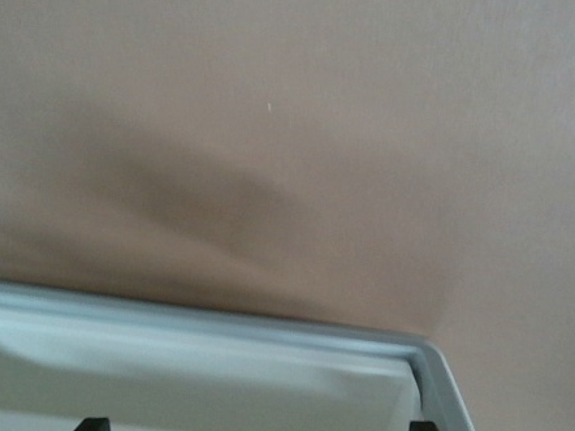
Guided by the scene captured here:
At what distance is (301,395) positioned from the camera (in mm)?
273

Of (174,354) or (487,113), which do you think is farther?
(174,354)

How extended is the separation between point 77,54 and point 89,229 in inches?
3.37

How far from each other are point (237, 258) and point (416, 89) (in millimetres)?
120

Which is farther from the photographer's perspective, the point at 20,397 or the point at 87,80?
the point at 20,397

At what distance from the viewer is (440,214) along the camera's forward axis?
0.248 metres

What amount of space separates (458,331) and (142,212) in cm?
18.3

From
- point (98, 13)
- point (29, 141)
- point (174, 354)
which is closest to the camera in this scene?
point (98, 13)

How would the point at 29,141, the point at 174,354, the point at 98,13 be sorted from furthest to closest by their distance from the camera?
the point at 174,354 > the point at 29,141 > the point at 98,13

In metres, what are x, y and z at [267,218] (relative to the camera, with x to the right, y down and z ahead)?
(-0.010, 0.002, 0.253)

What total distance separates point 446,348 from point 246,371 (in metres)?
0.116

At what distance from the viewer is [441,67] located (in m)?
0.219

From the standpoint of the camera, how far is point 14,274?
273 millimetres

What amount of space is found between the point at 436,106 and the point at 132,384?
212mm

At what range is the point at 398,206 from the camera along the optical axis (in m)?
0.247

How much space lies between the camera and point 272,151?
9.36 inches

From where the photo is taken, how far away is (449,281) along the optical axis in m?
0.265

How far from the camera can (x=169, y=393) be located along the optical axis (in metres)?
0.274

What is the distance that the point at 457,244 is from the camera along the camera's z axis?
0.255m

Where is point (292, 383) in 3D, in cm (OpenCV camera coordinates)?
(0.2, 9.2, 26.8)

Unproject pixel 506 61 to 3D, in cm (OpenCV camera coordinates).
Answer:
(9.3, -6.4, 21.7)
